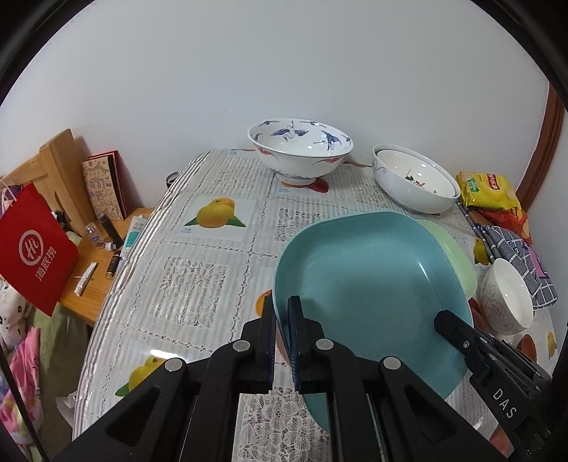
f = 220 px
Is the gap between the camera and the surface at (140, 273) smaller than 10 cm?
no
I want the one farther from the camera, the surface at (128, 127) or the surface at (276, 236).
The surface at (128, 127) is the farther one.
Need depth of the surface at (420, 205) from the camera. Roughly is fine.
The surface at (420, 205) sits about 31 cm away.
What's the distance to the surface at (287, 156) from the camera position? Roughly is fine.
I'd say 29 cm.
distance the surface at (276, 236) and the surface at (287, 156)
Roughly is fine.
I get 11 cm.
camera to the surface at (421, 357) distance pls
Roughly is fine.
11 cm, roughly.
